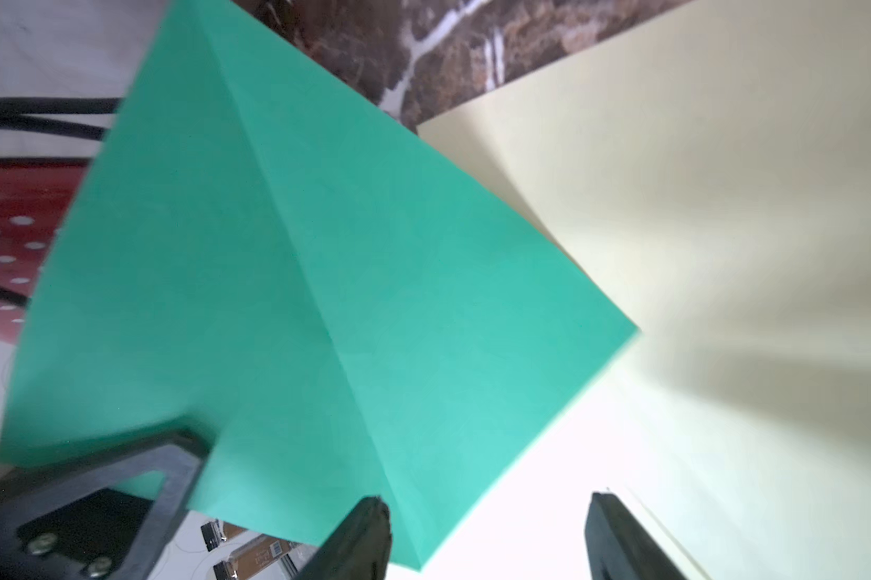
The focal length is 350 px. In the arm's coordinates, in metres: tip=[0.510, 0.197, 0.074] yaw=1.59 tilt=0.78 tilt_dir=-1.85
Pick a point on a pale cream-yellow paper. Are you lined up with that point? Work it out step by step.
Pale cream-yellow paper: pixel (750, 158)
Spot straight below the gripper: (589, 427)
Offset right in the picture ≈ 0.037 m
Offset up in the picture ≈ 0.085 m
Picture right, in the arm's axes = (cos(yaw), sin(yaw)) = (cos(1.59), sin(1.59)) = (-0.019, 1.000)
Picture up, in the arm's axes = (-sin(yaw), cos(yaw)) = (-1.000, -0.019)
Move = offset right × picture right + offset up × picture up = 0.037 × (-0.019, 1.000) + 0.085 × (-1.000, -0.019) = (-0.086, 0.035) m
New position = tip + move = (0.510, 0.197) + (-0.086, 0.035) = (0.424, 0.232) m
Length of the move = √((-0.086)² + 0.035²) = 0.093 m
Lined up (within 0.02 m)? 0.093 ≥ 0.02, so no
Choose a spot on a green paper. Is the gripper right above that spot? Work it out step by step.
Green paper: pixel (295, 289)
Spot straight below the gripper: (589, 427)
Offset right in the picture ≈ -0.070 m
Offset up in the picture ≈ 0.050 m
Picture right, in the arm's axes = (cos(yaw), sin(yaw)) = (cos(1.59), sin(1.59)) = (-0.019, 1.000)
Picture up, in the arm's axes = (-sin(yaw), cos(yaw)) = (-1.000, -0.019)
Move = offset right × picture right + offset up × picture up = -0.070 × (-0.019, 1.000) + 0.050 × (-1.000, -0.019) = (-0.049, -0.071) m
New position = tip + move = (0.510, 0.197) + (-0.049, -0.071) = (0.461, 0.126) m
Length of the move = √((-0.049)² + (-0.071)²) = 0.086 m
Lined up (within 0.02 m)? 0.086 ≥ 0.02, so no
